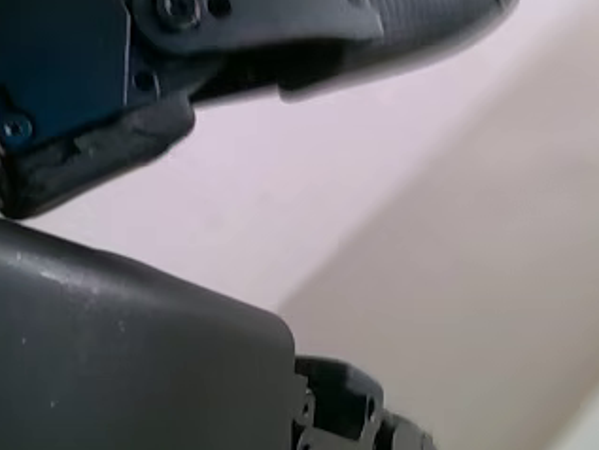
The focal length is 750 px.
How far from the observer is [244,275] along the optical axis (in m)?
0.627

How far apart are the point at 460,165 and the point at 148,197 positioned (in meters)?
0.572

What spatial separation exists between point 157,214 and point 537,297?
0.583m

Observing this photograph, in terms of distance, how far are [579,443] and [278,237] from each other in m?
0.331

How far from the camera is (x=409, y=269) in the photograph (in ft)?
3.054

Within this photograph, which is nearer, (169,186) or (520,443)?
(169,186)

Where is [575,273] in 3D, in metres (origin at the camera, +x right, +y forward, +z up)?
(0.325, 0.924, -0.055)

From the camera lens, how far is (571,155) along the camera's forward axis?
94.4 centimetres

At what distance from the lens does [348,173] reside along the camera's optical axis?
64.4 cm

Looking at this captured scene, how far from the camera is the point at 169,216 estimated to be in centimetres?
48.7

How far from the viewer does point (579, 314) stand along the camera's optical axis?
0.909 meters

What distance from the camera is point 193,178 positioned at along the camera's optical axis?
0.480 meters

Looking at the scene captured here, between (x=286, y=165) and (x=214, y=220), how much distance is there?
0.069 m

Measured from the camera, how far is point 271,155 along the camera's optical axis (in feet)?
1.737

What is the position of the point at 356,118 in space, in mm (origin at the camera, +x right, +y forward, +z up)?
(44, 587, 85)

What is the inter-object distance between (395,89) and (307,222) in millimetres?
135

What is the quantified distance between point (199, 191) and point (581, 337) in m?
0.582

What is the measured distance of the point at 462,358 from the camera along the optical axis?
2.970 ft

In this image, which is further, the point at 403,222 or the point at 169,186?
the point at 403,222

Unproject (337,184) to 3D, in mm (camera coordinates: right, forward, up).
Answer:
(31, 642, 36)
